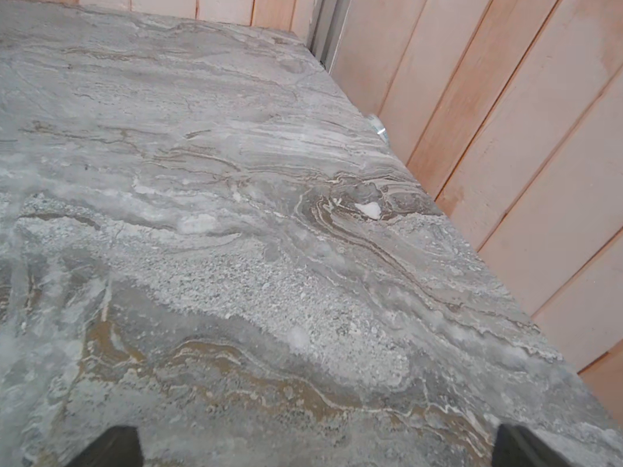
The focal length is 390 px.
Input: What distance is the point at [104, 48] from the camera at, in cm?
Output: 37cm.
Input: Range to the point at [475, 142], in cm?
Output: 37cm.
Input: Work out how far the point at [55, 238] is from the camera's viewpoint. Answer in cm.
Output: 22cm.
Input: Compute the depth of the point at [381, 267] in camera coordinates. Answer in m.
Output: 0.27m.
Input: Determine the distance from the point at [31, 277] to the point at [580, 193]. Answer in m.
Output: 0.36m.
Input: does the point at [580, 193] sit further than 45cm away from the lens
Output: No.
